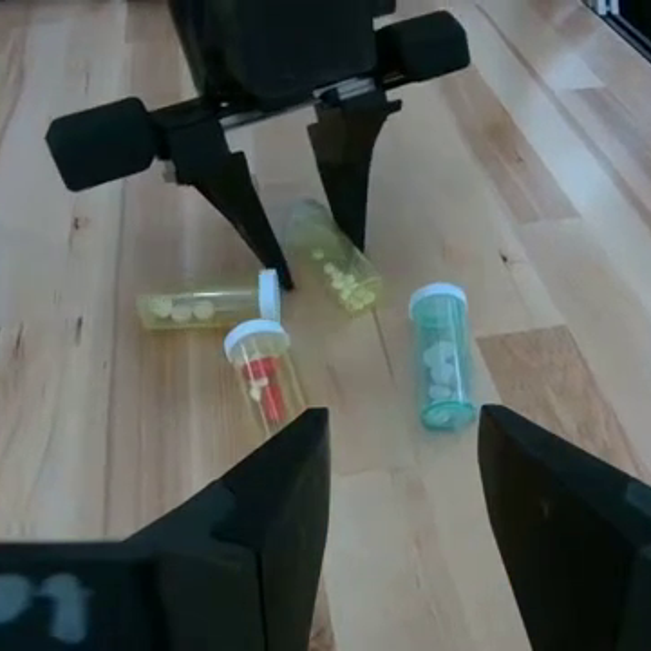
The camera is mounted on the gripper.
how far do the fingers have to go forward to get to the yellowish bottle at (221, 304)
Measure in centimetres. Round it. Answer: Estimated 16 cm.
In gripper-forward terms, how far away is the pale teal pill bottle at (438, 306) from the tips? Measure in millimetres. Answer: That'd be 150 mm.
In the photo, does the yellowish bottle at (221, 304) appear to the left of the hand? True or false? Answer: true
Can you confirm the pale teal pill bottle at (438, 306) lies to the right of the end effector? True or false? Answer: true
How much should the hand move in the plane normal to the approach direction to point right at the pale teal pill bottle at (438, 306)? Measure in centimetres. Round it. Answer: You'd move 3 cm right and 2 cm down.
